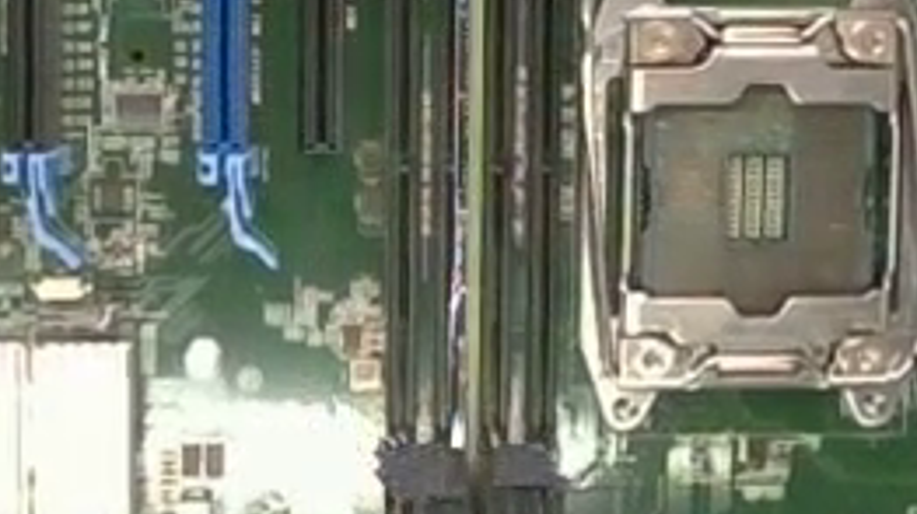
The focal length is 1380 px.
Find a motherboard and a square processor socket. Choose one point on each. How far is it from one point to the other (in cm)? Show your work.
Motherboard: at (330, 5), depth ≈ 29.7 cm
Square processor socket: at (757, 173), depth ≈ 30.1 cm
Gap in the image plane ≈ 10.0 cm
Depth gap = 30.1 − 29.7 = 0.4 cm
Distance = √(gap in the image plane² + depth gap²) = √(10.0² + 0.4²) = 10.0 cm
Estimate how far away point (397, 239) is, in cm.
30.0
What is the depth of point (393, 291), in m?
0.300
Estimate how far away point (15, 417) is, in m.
0.293
